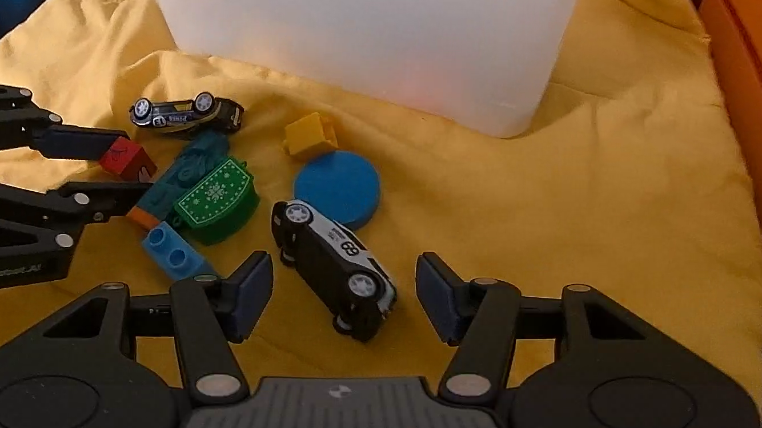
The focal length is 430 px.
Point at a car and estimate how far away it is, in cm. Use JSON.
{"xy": [207, 111], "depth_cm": 20.1}
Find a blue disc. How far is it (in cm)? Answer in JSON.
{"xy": [340, 183], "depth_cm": 19.2}
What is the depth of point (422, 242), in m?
0.177
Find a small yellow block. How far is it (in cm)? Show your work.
Pixel: (308, 137)
Edges: (284, 146), (333, 127)
Span in the image = sqrt((333 - 284)^2 + (146 - 127)^2) = 53 px
True span ≈ 2.5 cm
Distance = focal length * true span / span in the image = 430 * 2.5 / 53 = 20.3 cm
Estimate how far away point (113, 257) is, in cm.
18.0
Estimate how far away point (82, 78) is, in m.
0.262
